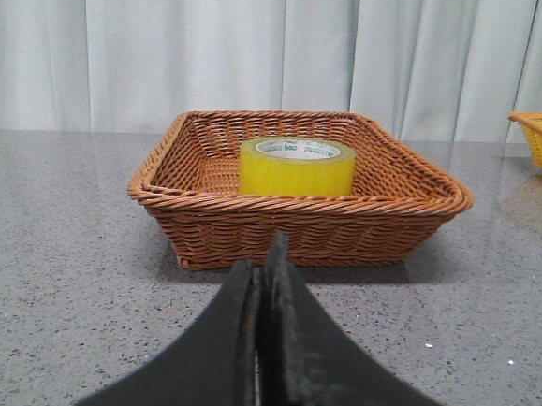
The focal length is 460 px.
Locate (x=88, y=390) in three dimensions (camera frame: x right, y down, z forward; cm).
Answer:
(-9.0, 9.2, 22.9)

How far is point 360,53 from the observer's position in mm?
736

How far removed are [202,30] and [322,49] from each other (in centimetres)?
19.3

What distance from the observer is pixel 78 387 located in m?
0.231

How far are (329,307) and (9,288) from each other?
21.4 centimetres

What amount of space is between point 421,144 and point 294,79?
0.239 meters

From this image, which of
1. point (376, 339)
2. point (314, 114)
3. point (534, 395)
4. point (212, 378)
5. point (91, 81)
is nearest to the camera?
point (212, 378)

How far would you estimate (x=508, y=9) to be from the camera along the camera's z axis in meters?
0.730

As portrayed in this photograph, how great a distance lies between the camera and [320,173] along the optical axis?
39.3 cm

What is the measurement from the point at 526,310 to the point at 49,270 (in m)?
0.331

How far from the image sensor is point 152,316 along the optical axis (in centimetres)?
28.6

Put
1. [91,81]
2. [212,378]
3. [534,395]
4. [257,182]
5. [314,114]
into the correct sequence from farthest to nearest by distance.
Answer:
[91,81] > [314,114] > [257,182] > [534,395] > [212,378]

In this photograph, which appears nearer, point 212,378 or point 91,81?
point 212,378

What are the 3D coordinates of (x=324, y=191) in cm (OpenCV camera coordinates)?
(4.7, -1.0, 40.1)

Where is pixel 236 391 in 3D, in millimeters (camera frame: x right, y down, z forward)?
(-5, 26, 65)

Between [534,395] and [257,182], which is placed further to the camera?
[257,182]

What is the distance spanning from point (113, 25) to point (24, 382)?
60.6 cm

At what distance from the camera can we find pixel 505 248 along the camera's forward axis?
0.399m

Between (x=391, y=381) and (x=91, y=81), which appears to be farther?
(x=91, y=81)

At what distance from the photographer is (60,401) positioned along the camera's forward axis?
0.726 ft

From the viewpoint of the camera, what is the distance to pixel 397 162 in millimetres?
440

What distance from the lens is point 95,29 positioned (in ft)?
2.306

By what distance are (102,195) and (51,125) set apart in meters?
0.352
